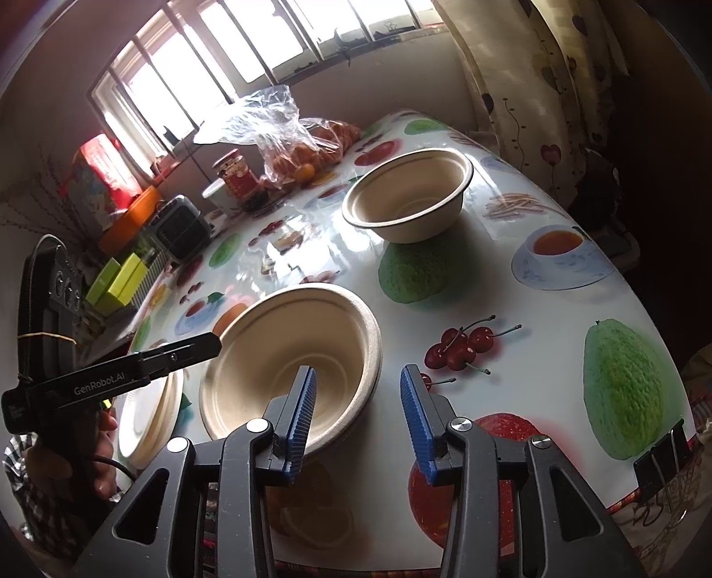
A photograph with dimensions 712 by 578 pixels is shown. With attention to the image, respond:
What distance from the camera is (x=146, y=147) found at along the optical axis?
2.203ft

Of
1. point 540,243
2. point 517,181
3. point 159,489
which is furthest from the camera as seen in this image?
point 517,181

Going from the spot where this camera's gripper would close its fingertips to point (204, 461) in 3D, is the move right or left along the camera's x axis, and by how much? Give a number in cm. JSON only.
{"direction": "left", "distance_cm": 4.6}

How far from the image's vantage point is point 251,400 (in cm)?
18.9

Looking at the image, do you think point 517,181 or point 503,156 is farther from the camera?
point 503,156

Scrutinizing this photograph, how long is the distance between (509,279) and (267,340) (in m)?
0.192

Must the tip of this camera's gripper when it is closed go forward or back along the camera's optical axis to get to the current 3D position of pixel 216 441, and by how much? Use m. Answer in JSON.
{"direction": "back", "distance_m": 0.058}

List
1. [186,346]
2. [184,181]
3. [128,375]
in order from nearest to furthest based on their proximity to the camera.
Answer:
[128,375]
[186,346]
[184,181]

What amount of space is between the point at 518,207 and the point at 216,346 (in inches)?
11.10

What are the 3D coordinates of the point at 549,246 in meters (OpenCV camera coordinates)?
(0.155, -0.045, 0.176)

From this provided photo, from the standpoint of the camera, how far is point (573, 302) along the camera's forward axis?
14.4cm

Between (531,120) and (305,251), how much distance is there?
458 mm

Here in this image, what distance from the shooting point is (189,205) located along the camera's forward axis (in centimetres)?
49.6

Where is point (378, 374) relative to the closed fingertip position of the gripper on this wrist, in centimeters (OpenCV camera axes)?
(1.1, 0.2, 1.3)

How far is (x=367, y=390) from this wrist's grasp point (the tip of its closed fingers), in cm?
0.9

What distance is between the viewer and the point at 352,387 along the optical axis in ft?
0.606

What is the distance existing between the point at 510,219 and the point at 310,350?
0.681 ft

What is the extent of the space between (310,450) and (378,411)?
6.6 centimetres

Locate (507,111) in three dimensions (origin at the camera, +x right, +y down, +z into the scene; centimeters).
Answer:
(27.7, -34.8, 35.2)

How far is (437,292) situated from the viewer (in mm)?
208

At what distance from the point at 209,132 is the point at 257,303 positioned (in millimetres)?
531

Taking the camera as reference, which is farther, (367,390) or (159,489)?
(367,390)

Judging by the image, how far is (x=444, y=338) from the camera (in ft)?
0.599

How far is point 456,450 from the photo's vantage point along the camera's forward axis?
0.070m

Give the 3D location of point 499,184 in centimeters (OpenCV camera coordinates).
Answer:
(15.3, -12.6, 24.3)

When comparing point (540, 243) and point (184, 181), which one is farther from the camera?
point (184, 181)

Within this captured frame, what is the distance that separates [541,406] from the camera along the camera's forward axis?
4.82 inches
